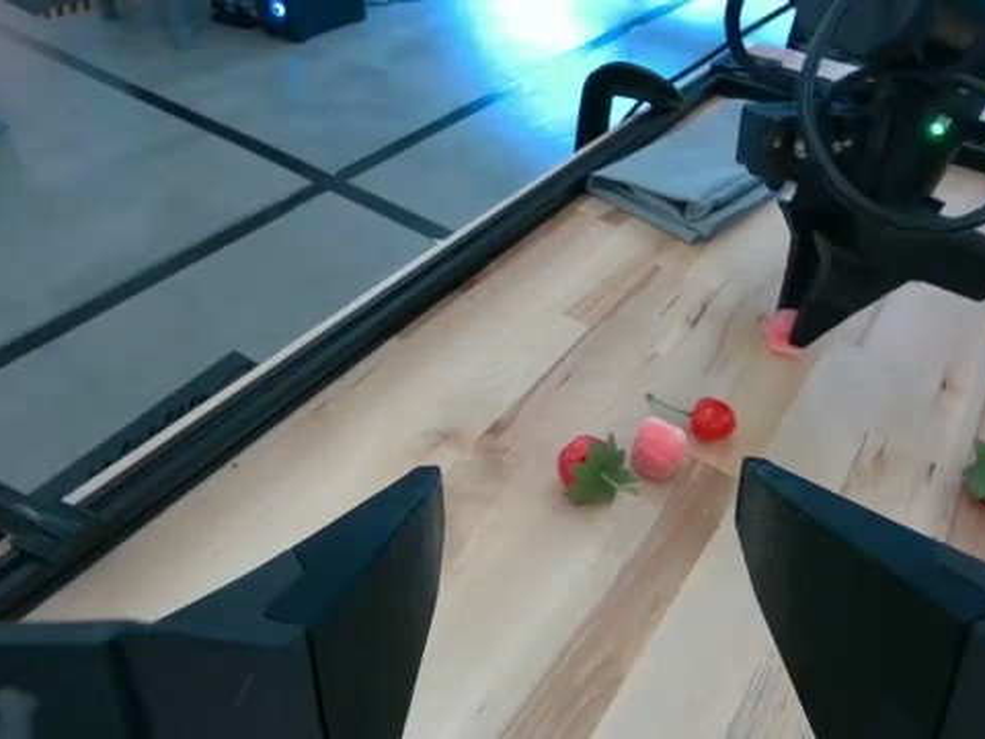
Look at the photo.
Question: Say the gripper slides left. Does it end up farther from the cherry near (708, 419)?
Answer: Yes.

Question: The black rail near (481, 228) is staying where it is; to get the strawberry near (585, 467) there, must it go farther from the camera or closer to it?
Answer: farther

Question: Which 3D move takes the black rail near (481, 228) to the cherry near (708, 419), stated as camera left/right, up/down and forward/back distances? I need it in mm. Count right and up and forward as positive.
Answer: (+132, -131, -123)

Question: The black rail near (481, 228) stays where it is. Does the strawberry near (585, 467) need to move up or down in the image to get there?
Answer: up

